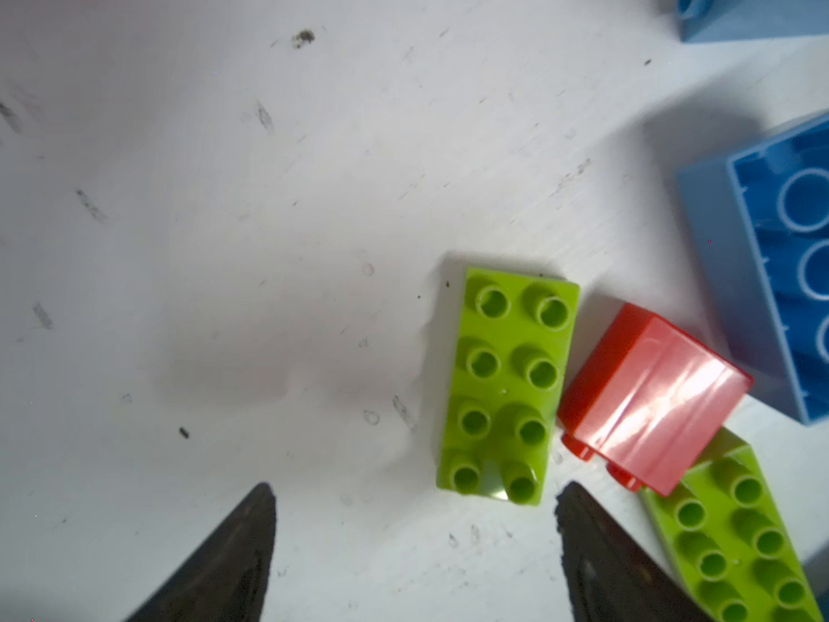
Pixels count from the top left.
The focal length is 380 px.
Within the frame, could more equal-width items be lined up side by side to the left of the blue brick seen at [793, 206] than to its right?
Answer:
yes
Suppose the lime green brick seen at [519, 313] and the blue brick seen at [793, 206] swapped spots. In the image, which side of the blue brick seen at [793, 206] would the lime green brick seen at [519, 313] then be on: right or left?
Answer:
right
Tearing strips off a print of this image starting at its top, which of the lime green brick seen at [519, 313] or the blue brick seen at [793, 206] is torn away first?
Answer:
the blue brick
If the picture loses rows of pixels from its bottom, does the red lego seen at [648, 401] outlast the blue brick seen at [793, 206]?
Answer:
no
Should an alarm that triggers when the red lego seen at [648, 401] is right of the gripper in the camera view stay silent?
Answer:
no
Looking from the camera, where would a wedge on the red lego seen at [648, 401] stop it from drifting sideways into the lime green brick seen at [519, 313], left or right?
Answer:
left
